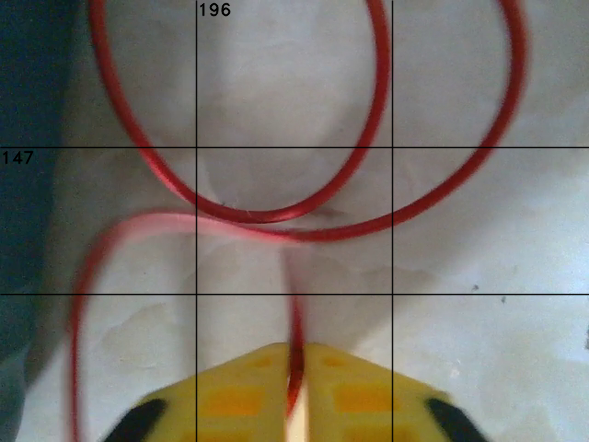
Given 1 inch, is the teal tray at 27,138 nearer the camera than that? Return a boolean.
false
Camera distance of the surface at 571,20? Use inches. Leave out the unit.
3.5
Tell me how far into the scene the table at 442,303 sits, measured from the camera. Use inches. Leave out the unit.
3.7
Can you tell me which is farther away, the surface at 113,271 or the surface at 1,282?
surface at 113,271
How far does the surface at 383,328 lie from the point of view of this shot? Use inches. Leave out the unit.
3.7
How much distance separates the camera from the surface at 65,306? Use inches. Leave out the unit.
3.7
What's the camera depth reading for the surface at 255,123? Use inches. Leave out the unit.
3.5
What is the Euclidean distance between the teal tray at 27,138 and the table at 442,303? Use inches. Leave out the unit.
4.0
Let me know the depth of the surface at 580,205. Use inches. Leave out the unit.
3.6
